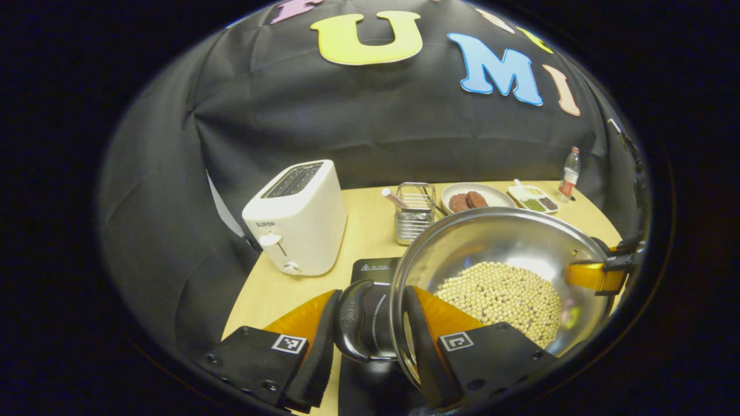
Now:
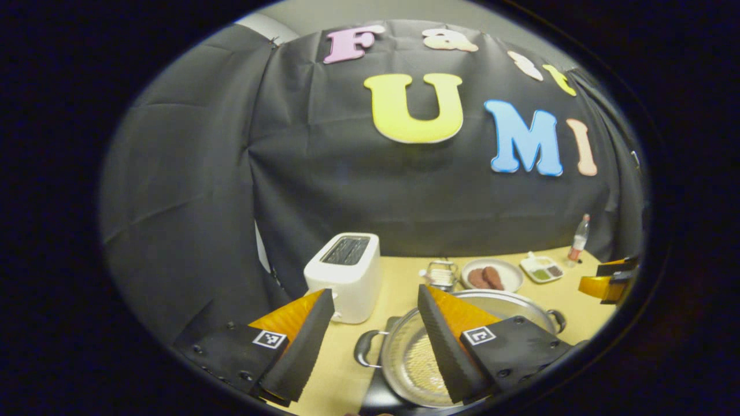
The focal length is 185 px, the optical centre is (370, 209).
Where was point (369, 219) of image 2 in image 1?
[325, 147]
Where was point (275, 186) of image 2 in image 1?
[224, 139]
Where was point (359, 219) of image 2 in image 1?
[315, 150]
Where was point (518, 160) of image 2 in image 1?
[492, 84]
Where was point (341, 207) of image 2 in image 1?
[293, 143]
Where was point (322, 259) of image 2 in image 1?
[265, 195]
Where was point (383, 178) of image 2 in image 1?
[334, 103]
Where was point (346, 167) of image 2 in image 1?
[292, 99]
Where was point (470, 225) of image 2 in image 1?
[444, 149]
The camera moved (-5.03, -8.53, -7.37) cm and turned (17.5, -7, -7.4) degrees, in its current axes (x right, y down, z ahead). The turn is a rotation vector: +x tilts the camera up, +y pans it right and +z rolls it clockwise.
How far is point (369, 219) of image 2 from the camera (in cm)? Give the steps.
Same point in image 1: (325, 147)
Lens distortion: too large to triangulate
Estimated depth ≈ 67.2 cm
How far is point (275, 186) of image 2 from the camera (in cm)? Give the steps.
Same point in image 1: (224, 139)
Lens distortion: too large to triangulate
Estimated depth ≈ 68.6 cm
